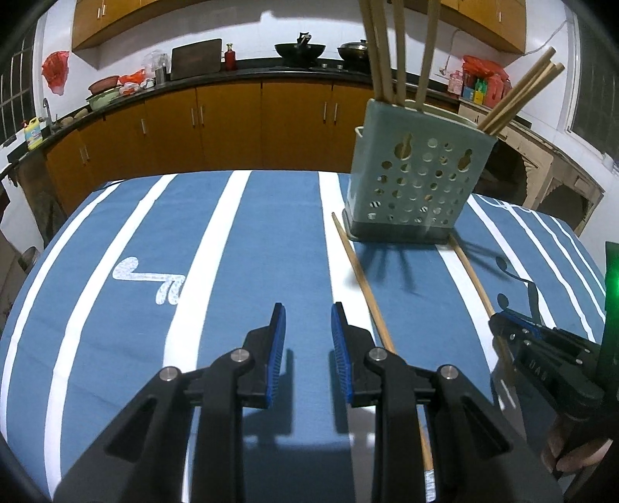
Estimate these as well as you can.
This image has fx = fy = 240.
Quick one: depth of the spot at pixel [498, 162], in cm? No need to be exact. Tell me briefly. Estimated at 117 cm.
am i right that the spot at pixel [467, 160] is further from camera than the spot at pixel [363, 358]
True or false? true
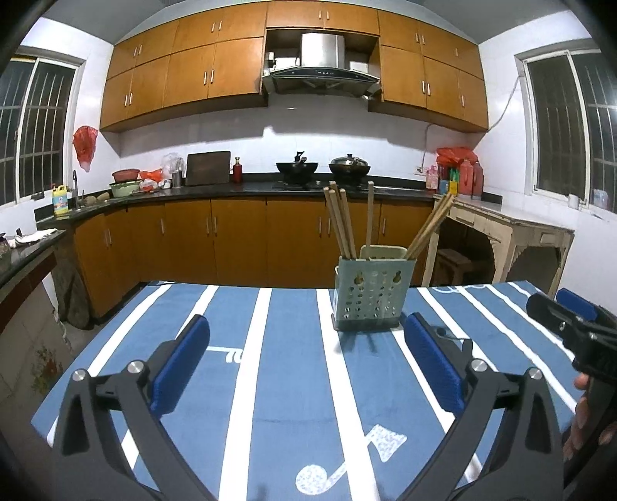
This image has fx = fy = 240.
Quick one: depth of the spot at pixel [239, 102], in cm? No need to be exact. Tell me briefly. Estimated at 158 cm.
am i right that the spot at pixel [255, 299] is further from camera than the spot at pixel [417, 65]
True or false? false
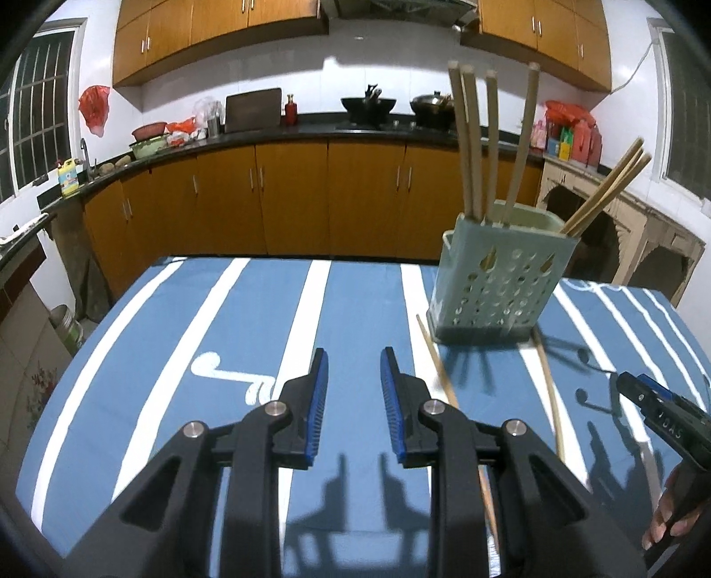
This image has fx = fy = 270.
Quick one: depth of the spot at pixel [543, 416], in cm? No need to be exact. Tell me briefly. Estimated at 20 cm.
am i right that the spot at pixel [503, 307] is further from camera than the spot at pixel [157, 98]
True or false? false
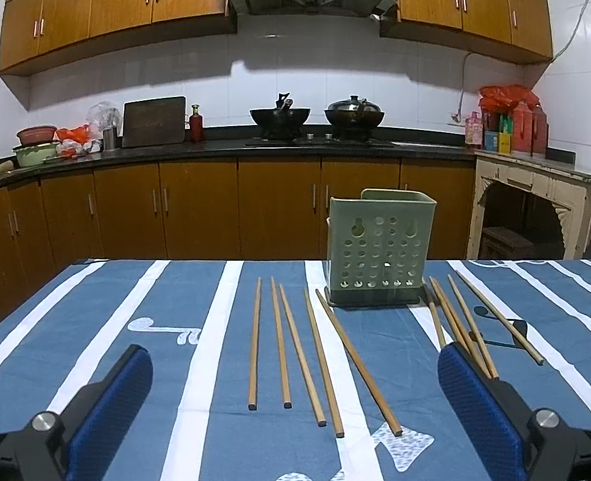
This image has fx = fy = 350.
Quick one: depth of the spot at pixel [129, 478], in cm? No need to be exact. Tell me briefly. Estimated at 18 cm.
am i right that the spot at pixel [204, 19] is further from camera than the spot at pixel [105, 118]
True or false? false
